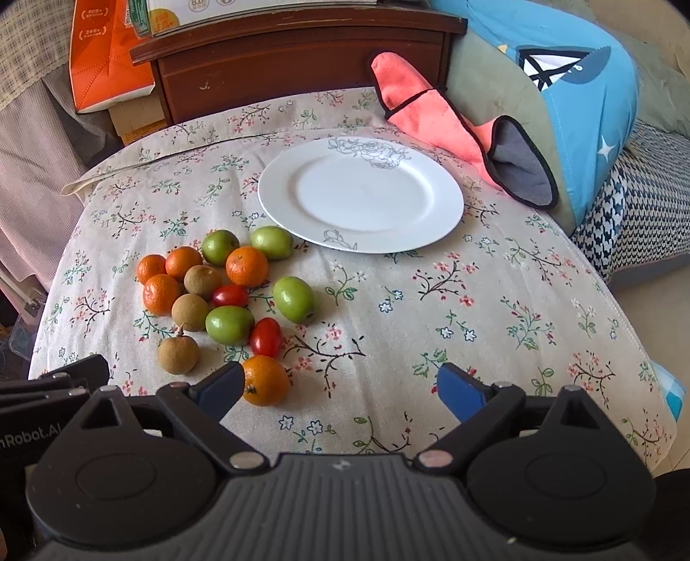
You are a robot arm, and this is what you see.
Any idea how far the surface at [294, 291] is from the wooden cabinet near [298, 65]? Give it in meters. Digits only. 0.363
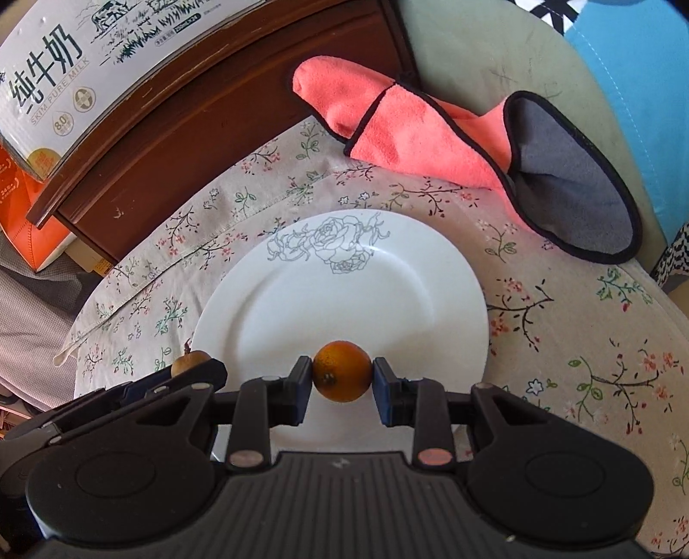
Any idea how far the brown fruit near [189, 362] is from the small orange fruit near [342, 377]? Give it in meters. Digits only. 0.098
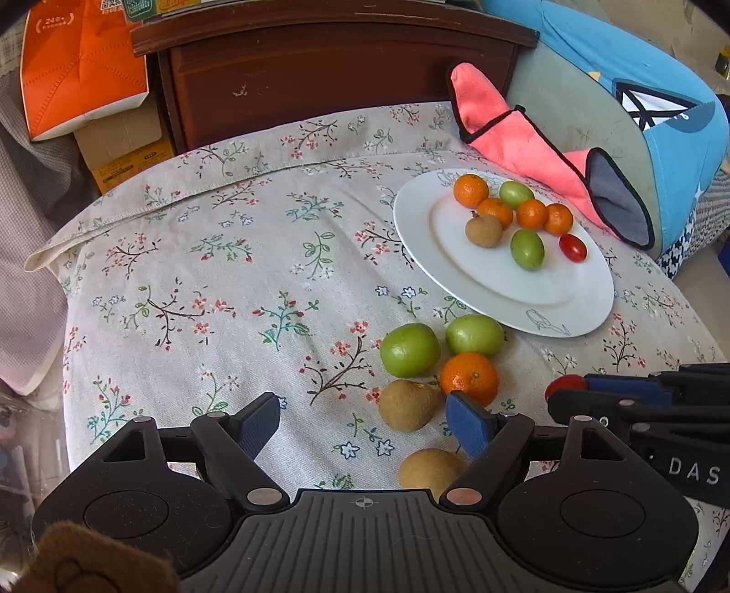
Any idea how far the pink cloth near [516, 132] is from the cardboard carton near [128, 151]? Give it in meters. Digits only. 0.510
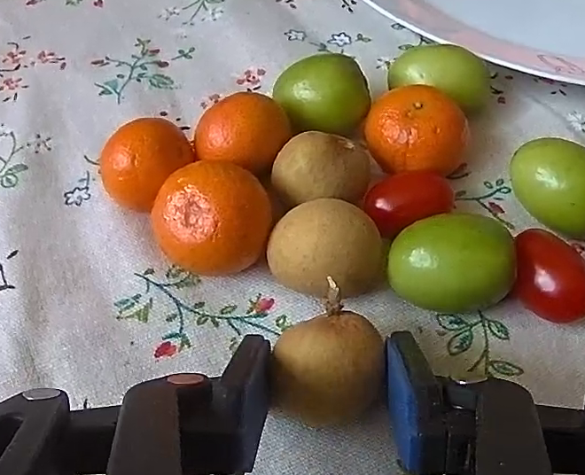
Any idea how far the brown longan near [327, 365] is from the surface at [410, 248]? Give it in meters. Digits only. 0.042
